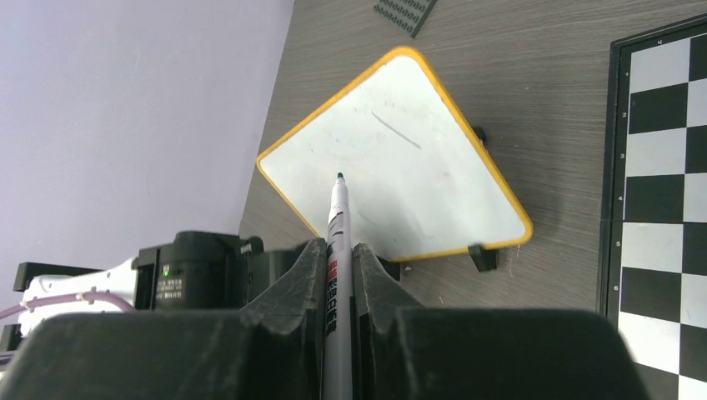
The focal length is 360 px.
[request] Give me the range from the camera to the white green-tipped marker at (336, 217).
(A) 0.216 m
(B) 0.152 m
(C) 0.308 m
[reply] B
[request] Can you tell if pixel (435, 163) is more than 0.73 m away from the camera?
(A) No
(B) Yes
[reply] A
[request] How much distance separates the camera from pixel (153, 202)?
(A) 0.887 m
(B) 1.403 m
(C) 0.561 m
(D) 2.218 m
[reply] A
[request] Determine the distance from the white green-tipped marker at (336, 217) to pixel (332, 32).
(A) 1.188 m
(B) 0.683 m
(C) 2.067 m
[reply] B
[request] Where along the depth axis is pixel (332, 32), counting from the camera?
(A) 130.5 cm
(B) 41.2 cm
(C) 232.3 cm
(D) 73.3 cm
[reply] D
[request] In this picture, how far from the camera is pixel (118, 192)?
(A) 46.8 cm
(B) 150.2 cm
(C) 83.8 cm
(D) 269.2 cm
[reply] C
